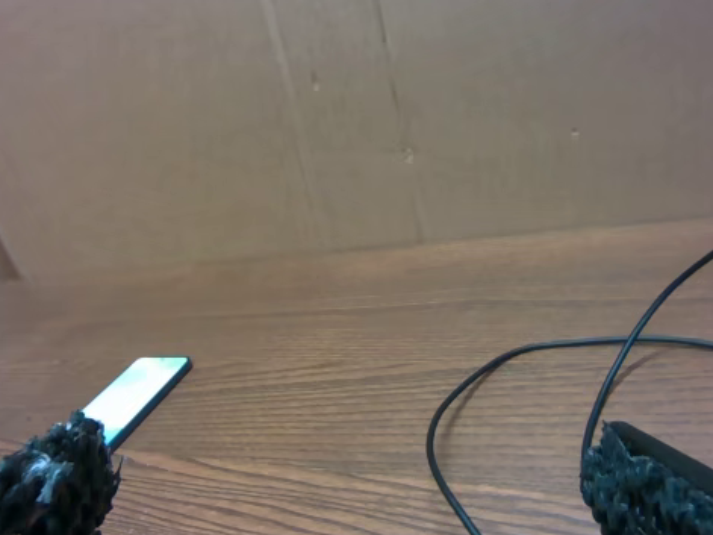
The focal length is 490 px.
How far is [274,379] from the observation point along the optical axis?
456mm

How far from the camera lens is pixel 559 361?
0.38m

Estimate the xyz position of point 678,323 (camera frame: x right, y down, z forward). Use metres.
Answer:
(0.259, 0.045, 0.389)

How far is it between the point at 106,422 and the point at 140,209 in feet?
1.40

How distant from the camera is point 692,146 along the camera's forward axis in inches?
19.86

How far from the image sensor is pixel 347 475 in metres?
0.34

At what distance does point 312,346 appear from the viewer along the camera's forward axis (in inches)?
19.34

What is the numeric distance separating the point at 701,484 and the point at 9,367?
0.74 m

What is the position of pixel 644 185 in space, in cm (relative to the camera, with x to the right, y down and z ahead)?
(31.8, -9.0, 53.6)

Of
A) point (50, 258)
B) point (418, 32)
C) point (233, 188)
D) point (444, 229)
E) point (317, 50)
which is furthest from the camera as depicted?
point (50, 258)

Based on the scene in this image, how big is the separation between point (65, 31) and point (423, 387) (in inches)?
27.19

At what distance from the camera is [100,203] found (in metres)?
0.81

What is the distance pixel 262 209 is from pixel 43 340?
34.7 cm

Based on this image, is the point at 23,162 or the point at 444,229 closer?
the point at 444,229

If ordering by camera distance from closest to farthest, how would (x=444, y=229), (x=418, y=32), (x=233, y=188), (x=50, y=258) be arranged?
(x=418, y=32), (x=444, y=229), (x=233, y=188), (x=50, y=258)

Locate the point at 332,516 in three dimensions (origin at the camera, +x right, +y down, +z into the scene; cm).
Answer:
(-1.5, 15.6, 30.9)

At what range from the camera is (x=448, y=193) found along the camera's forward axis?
612 mm

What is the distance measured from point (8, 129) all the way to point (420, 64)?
2.242 ft

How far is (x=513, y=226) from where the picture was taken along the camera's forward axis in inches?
23.77

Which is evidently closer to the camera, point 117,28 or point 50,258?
point 117,28

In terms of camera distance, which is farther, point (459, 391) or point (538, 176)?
point (538, 176)

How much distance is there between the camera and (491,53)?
1.731 ft

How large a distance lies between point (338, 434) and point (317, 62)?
436 millimetres
